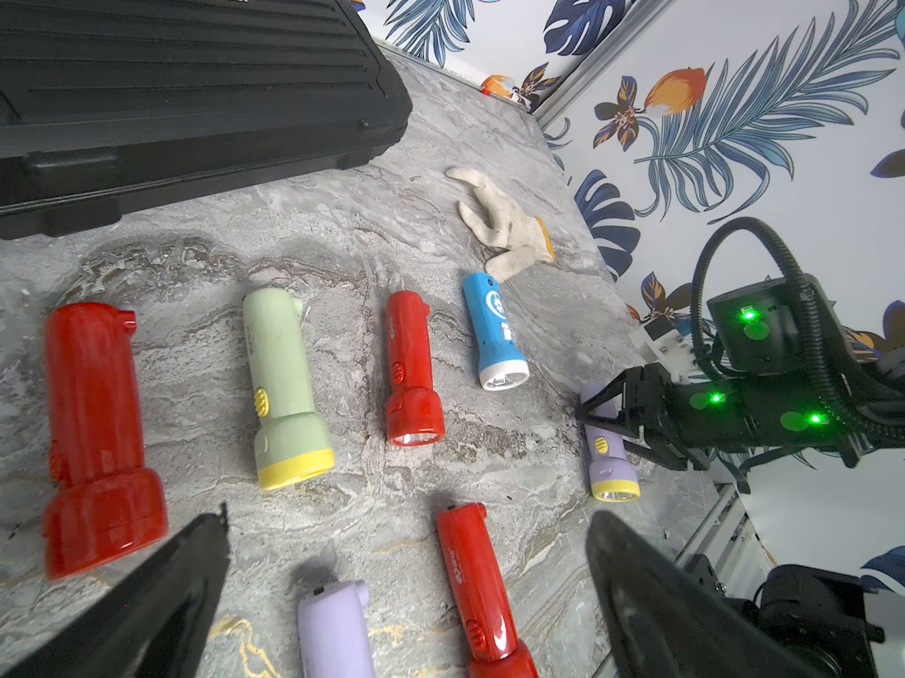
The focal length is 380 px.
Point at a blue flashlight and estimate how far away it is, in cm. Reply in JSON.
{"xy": [504, 368], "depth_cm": 35.5}
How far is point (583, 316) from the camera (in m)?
0.562
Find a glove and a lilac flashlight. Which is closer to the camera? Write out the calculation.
Glove: at (516, 234), depth ≈ 50.0 cm
Lilac flashlight: at (335, 643), depth ≈ 20.7 cm
Compare the depths: 20.7 < 50.0
Closer to the camera: lilac flashlight
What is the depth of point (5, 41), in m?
0.186
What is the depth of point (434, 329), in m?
0.383
